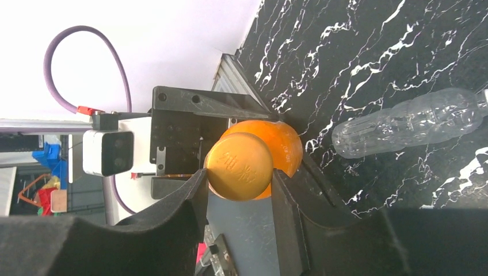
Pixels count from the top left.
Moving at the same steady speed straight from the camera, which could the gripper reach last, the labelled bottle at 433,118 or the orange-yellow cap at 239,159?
the labelled bottle
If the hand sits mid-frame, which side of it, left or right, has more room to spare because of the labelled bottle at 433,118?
left
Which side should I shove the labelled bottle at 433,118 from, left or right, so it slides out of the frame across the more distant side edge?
right
